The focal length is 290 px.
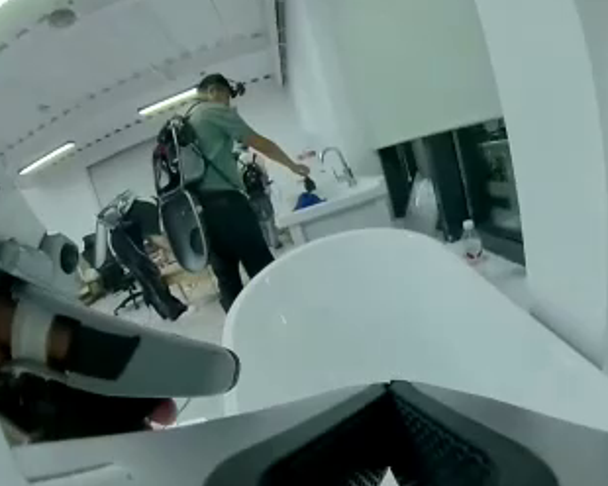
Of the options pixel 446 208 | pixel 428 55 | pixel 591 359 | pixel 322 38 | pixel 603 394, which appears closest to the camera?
pixel 603 394

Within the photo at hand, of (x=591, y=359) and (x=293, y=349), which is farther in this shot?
(x=293, y=349)

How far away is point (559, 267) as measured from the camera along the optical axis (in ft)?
1.301

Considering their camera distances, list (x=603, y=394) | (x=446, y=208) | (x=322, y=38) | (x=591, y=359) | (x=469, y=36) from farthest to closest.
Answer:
(x=322, y=38)
(x=446, y=208)
(x=469, y=36)
(x=591, y=359)
(x=603, y=394)

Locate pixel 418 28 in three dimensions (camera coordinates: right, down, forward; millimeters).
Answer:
(346, -745, 827)

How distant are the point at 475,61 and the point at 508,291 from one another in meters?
0.714

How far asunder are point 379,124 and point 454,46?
88.9 centimetres

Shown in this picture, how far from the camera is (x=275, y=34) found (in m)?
3.323

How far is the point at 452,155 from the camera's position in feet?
3.931

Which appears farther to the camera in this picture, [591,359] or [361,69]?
[361,69]

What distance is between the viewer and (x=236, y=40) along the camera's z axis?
367.2 cm

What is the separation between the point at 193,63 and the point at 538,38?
4.466m

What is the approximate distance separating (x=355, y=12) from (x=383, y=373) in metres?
1.725

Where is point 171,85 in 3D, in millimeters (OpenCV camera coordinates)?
(-1957, -2156, 3968)

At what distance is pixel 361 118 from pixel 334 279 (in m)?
1.294

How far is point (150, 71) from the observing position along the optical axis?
3.754m

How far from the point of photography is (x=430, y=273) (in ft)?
2.800

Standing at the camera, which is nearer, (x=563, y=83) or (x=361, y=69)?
(x=563, y=83)

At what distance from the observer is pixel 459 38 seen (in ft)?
2.100

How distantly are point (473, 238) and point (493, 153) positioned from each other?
480mm

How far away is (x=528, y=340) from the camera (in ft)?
1.462

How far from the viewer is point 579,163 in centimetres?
29.7

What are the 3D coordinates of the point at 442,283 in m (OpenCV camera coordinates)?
(0.400, 0.122, 0.800)
